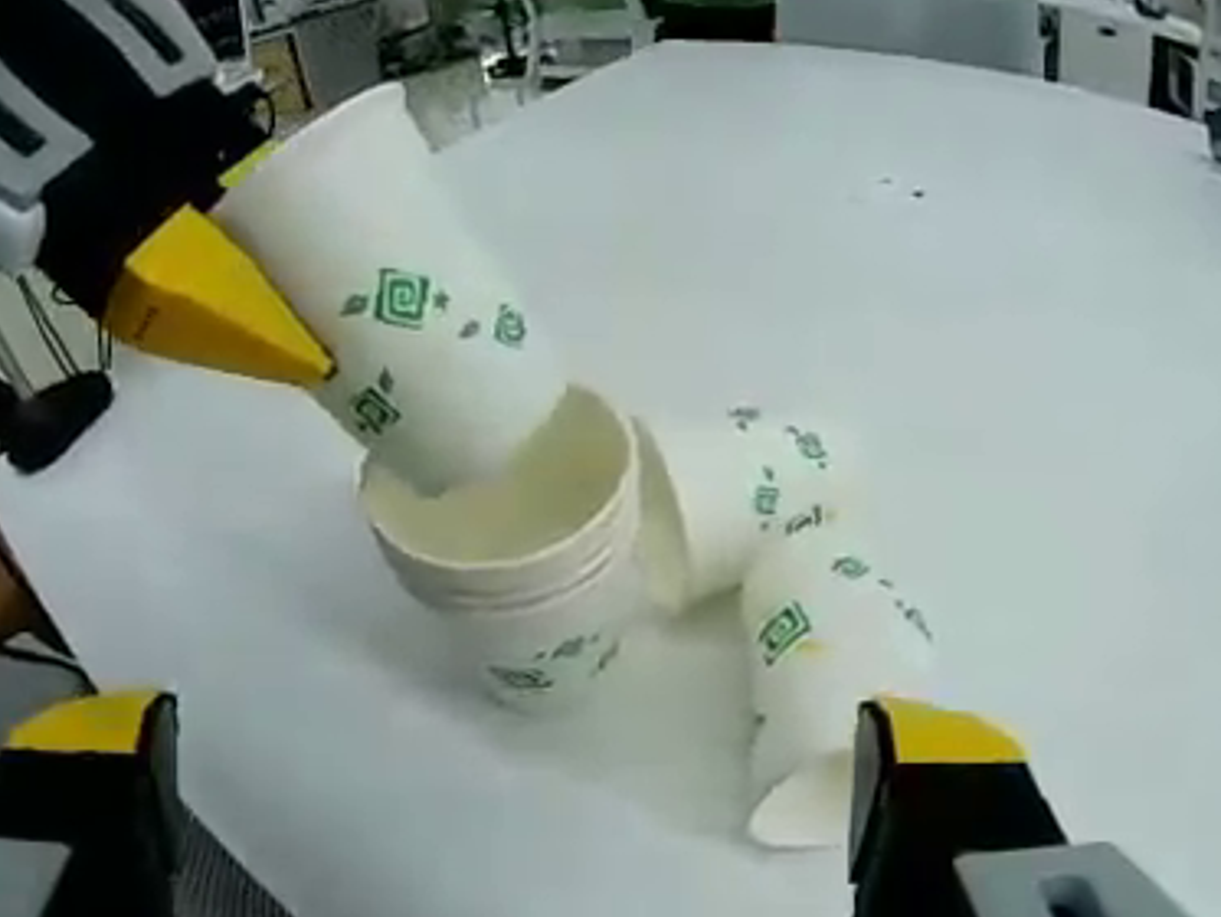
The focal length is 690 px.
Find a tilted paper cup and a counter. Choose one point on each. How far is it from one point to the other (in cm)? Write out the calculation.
Tilted paper cup: at (410, 329), depth ≈ 13.9 cm
Counter: at (1098, 286), depth ≈ 34.2 cm
Difference in the image plane ≈ 42.5 cm
Depth difference = 34.2 - 13.9 = 20.3 cm
Distance = √(difference in the image plane² + depth difference²) = √(42.5² + 20.3²) = 47.1 cm
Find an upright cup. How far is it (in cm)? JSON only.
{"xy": [502, 555], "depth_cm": 16.3}
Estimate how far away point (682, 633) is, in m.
0.234
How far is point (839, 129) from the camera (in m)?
0.627
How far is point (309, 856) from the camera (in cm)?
18.2
